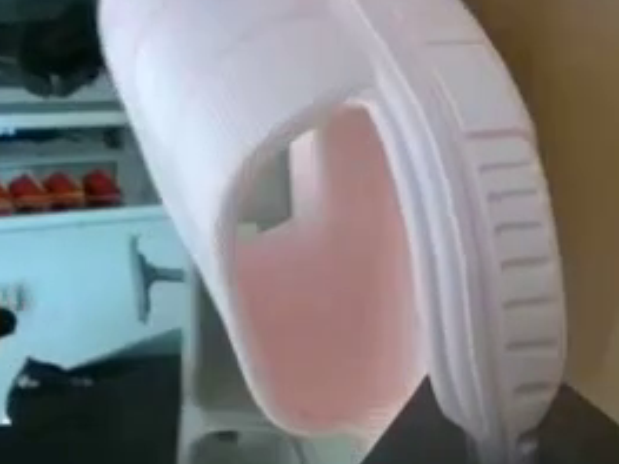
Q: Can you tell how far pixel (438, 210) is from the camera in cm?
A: Somewhere near 9.5 centimetres.
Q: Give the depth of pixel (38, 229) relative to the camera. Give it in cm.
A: Close to 267.3 centimetres.
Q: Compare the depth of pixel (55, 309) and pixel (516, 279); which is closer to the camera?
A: That's pixel (516, 279).
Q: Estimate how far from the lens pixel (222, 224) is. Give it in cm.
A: Roughly 12.6 centimetres from the viewpoint.
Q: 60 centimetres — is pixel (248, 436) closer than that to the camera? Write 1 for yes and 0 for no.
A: 1
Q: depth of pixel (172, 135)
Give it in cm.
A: It's 13.7 centimetres away.
